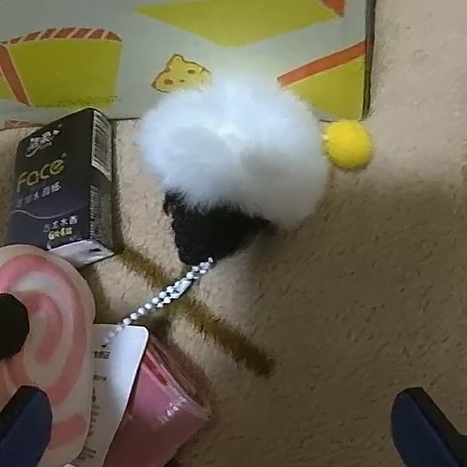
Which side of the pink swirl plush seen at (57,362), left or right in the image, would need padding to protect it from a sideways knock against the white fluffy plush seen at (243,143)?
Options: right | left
right
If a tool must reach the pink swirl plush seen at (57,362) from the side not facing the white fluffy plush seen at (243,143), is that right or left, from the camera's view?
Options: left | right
left
